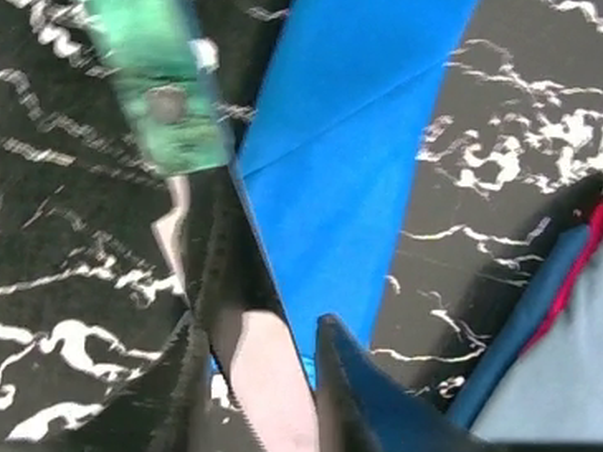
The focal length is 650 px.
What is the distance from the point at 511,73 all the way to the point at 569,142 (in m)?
0.067

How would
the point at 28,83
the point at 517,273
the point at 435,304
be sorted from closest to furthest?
the point at 28,83, the point at 435,304, the point at 517,273

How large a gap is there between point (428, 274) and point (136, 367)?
0.545 ft

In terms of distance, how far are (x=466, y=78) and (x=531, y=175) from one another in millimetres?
79

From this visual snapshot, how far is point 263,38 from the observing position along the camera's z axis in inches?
10.85

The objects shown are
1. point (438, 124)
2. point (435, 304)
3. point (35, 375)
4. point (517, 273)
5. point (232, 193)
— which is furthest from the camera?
point (517, 273)

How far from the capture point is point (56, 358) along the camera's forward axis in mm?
274

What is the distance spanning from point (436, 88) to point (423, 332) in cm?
14.4

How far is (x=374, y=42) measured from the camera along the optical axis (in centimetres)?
27.6

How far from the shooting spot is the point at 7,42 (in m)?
0.230

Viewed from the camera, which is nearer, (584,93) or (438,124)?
(438,124)

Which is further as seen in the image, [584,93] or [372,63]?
[584,93]

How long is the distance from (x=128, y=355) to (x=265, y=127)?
11.9 centimetres

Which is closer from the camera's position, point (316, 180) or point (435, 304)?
point (316, 180)

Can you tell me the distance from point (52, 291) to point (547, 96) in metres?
0.278

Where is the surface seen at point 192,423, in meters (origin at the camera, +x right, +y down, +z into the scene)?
(-0.014, 0.025, 0.082)

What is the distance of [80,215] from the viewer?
0.855 feet

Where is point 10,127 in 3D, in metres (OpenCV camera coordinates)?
(-0.109, -0.037, 0.239)

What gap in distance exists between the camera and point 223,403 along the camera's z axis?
0.296 ft

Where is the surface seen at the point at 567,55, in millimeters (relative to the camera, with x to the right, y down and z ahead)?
(146, -94, 362)

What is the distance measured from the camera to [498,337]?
15.64 inches

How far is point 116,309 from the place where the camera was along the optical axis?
0.918 feet

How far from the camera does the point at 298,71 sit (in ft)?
0.886
